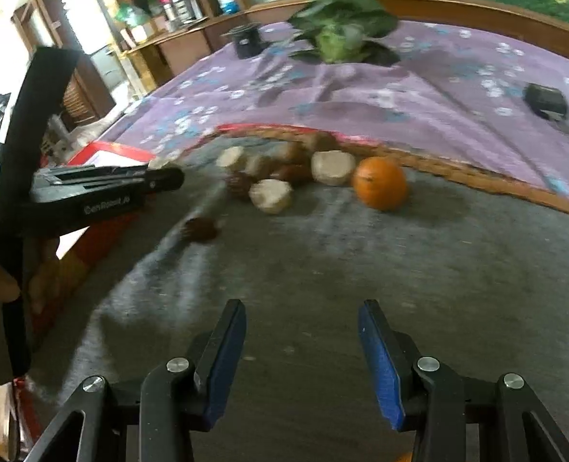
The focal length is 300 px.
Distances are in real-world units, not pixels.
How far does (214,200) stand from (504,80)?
0.382 meters

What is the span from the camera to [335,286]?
0.170m

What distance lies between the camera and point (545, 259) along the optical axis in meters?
0.131

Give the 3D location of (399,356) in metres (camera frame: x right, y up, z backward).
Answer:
(0.033, -0.037, -0.077)

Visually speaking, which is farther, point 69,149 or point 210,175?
point 69,149

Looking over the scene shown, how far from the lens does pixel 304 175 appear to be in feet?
0.730

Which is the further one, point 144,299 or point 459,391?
point 144,299

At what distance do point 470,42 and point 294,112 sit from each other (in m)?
0.374

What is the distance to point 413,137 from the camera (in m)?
0.229

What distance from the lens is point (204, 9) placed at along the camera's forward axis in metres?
1.332

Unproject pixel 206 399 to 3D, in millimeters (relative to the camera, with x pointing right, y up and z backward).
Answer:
(-21, -44, -66)

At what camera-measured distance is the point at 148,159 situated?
287 mm

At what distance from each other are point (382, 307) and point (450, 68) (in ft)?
1.146

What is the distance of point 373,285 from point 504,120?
0.765 feet

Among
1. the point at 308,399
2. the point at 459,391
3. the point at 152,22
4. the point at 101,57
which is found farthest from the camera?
the point at 101,57

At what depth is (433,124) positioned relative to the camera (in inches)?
9.26

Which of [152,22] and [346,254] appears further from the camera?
[152,22]

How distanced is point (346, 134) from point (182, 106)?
11.84 inches

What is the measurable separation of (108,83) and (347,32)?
4.382 meters

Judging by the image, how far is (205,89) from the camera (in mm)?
444

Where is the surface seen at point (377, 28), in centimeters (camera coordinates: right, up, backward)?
(11.1, 25.2, -29.1)

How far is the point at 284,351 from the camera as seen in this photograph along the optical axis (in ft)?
0.500

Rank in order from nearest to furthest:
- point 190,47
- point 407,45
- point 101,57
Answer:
point 407,45, point 190,47, point 101,57
